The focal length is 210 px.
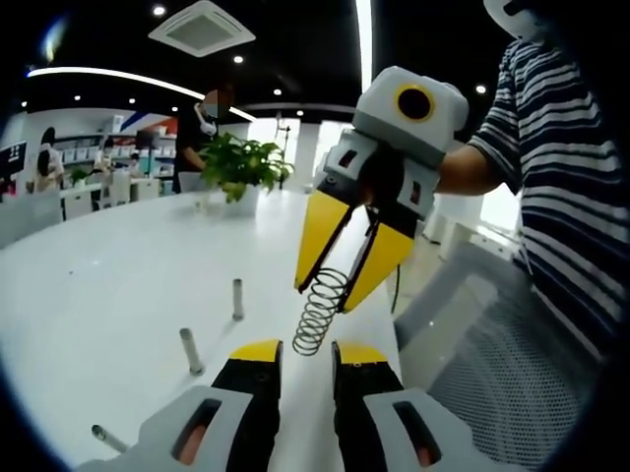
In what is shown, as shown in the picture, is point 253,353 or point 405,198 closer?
point 253,353

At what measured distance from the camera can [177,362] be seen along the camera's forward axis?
16.1 centimetres

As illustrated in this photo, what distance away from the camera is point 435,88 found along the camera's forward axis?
0.304 feet

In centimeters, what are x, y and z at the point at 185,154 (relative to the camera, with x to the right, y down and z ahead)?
(-81.6, -58.3, 108.7)

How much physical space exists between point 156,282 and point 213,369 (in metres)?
0.206

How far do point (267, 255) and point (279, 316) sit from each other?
212mm

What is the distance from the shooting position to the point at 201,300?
10.66 inches

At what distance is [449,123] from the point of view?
10.3 centimetres

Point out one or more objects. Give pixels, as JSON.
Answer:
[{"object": "spring", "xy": [317, 313]}]

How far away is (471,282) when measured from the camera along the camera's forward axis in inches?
8.44

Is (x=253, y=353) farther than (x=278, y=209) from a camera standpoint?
No

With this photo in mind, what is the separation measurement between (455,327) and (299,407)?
214 mm

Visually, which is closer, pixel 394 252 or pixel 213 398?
pixel 213 398

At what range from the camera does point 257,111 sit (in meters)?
4.503

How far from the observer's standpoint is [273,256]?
466 mm

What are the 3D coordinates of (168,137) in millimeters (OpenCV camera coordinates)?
(-3357, -2535, 3590)

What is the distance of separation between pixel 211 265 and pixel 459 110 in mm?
437

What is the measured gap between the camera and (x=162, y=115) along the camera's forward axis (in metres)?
3.435
